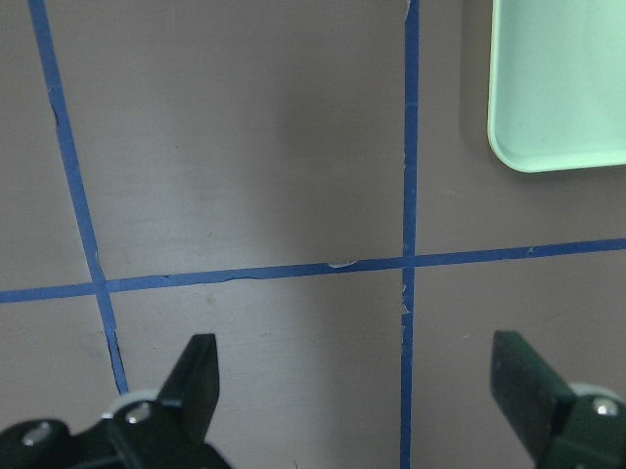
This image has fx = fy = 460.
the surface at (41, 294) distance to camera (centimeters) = 34.6
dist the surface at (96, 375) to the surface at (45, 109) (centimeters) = 21.0
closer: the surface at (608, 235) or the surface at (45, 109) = surface at (45, 109)
